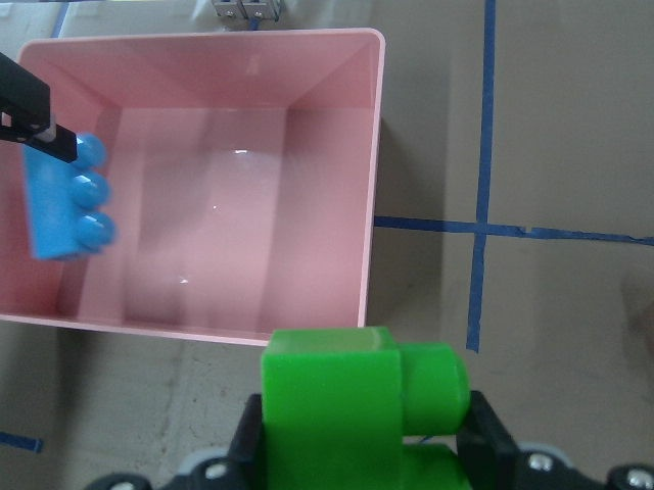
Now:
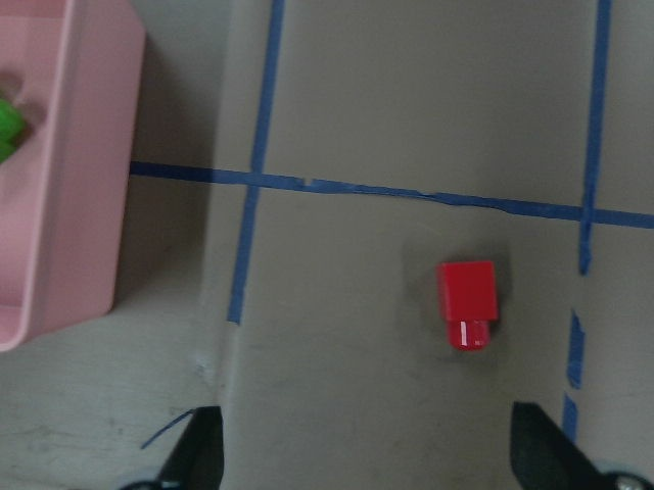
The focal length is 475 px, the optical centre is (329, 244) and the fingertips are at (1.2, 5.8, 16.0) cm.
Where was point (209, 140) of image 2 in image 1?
[439, 197]
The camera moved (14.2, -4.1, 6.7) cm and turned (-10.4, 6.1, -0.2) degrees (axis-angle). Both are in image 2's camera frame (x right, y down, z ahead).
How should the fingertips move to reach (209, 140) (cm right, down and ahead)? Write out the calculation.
Same point in image 1: (439, 197)
Lens distortion: small
Without the rotation = (439, 197) rotated by (10.4, -6.1, 0.2) degrees = (390, 109)
Parallax in x = 390 − 209 = 181 px
Pixels from centre = 390 − 329 = 61 px
Depth = (focal length × move right − pixels from centre × move ahead) / parallax = (475 × 14.2 − 61 × 6.7) / 181 = (6745 − 408.7) / 181 = 6336.3 / 181 = 35.0 cm
Right of the camera = (x − centre x) × depth / focal length = (209 − 329) × 35.0 / 475 = -8.8 cm
Down from the camera = (y − centre y) × depth / focal length = (140 − 244) × 35.0 / 475 = -7.7 cm
From the fingertips = (right, down, depth) − fingertips = (-8.8, -7.7, 35.0) − (1.2, 5.8, 16.0) = (-10.0, -13.5, 19.0) cm
If I closed now, would that point be between the fingertips? no
